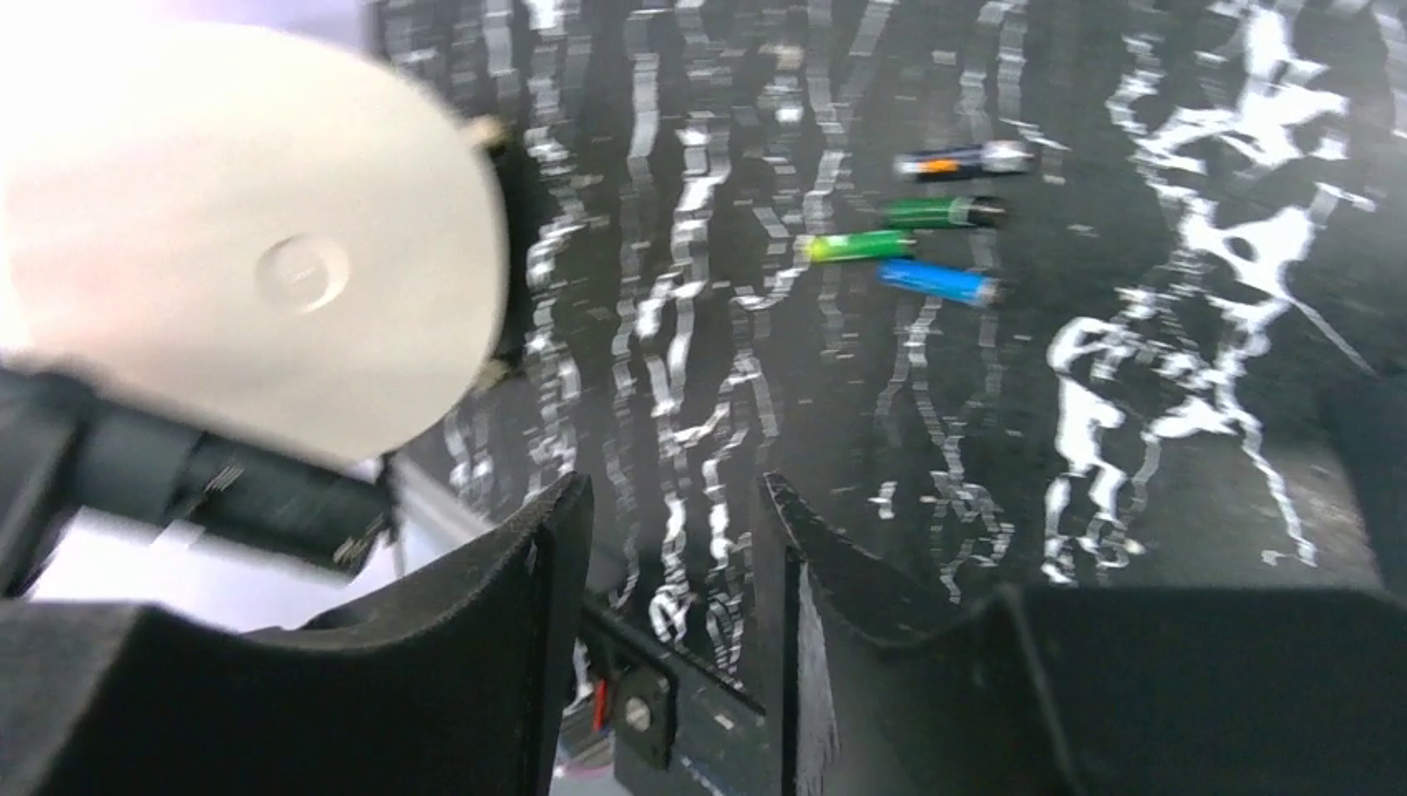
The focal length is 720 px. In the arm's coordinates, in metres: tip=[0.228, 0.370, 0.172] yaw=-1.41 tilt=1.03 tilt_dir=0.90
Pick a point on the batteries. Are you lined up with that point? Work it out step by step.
Batteries: pixel (855, 246)
Going straight down, the gripper lands at: (1007, 399)
Gap right in the picture ≈ -0.057 m
Gap up in the picture ≈ 0.054 m
Picture right, in the arm's axes = (cos(yaw), sin(yaw)) = (cos(-1.41), sin(-1.41)) = (0.160, -0.987)
Picture up, in the arm's axes = (-sin(yaw), cos(yaw)) = (0.987, 0.160)
Move = gap right * picture right + gap up * picture up = -0.057 * (0.160, -0.987) + 0.054 * (0.987, 0.160) = (0.044, 0.065) m
New position = tip + move = (0.228, 0.370) + (0.044, 0.065) = (0.272, 0.435) m
Length of the move = sqrt(0.044^2 + 0.065^2) = 0.078 m
Lined up (within 0.02 m)? 0.078 >= 0.02, so no
